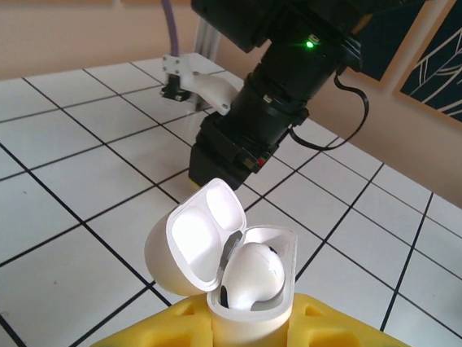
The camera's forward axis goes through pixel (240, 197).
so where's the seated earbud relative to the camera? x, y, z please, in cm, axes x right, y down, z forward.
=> 0.3, 1.9, 7.7
